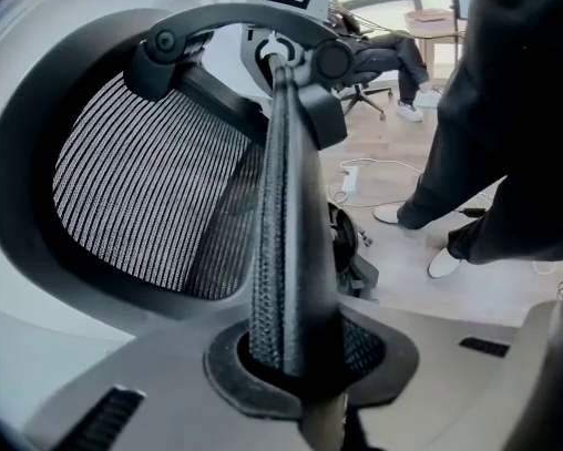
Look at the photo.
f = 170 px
Query: Going by depth from the camera, is the point at 350,126 the nearer one relative to the point at 457,242?
Result: no
Query: What distance separates the point at 391,115 from the camera?
Result: 1.128 meters
Query: please estimate depth for the point at 377,259
Result: 0.896 meters
Query: From this vantage point, how far off is the point at 425,114?
Result: 0.943 meters
Query: What distance is the point at 361,194 from the camera at?
Result: 1.082 meters
Query: Depth reading at the point at 438,254?
Result: 0.677 meters
